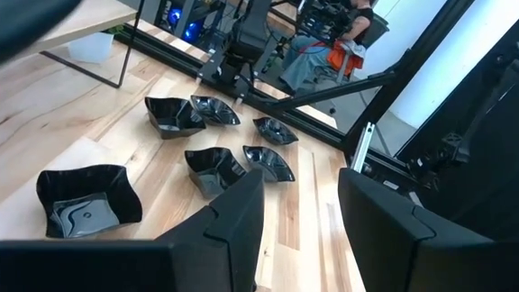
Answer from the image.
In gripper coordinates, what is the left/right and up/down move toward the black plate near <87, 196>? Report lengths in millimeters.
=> 228 mm to the left / 128 mm down
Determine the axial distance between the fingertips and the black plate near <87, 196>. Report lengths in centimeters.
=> 19.1 cm
